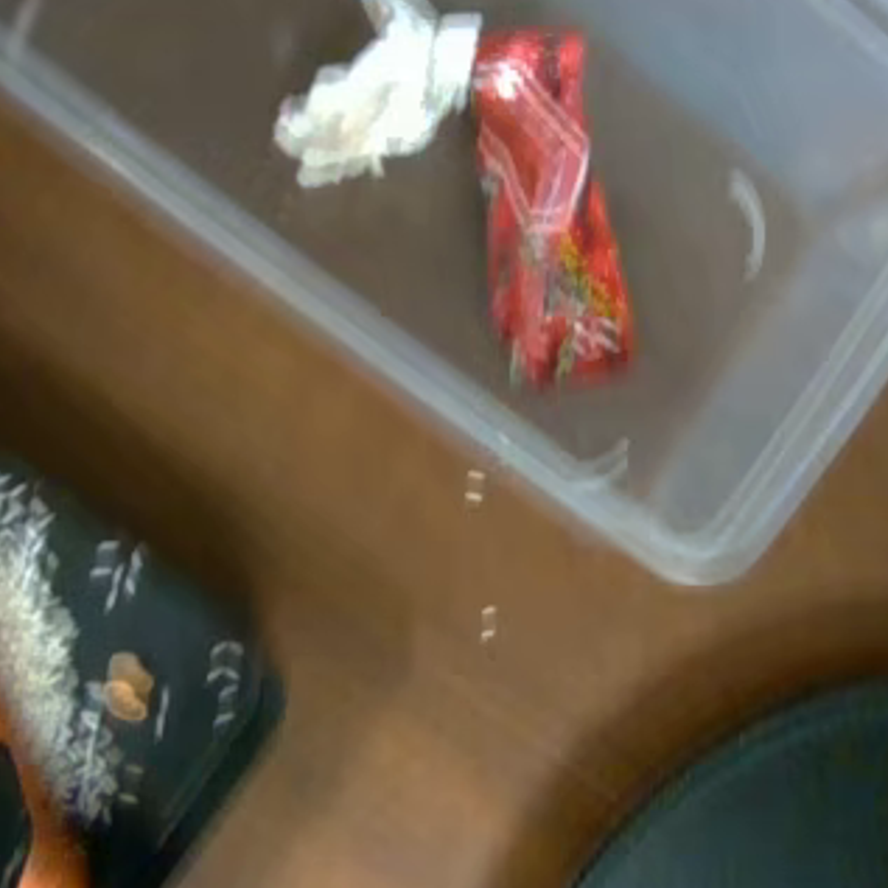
Q: In the real world, how wide is the red shiny wrapper?
A: 8.2cm B: 14.7cm C: 26.2cm D: 4.6cm
A: D
Q: Can you estimate how long the red shiny wrapper is?
A: 13.4cm B: 24.1cm C: 43.4cm
A: A
Q: What's the z-distance of the red shiny wrapper from the camera?
A: 16.0cm B: 23.4cm C: 34.1cm D: 11.0cm
A: C
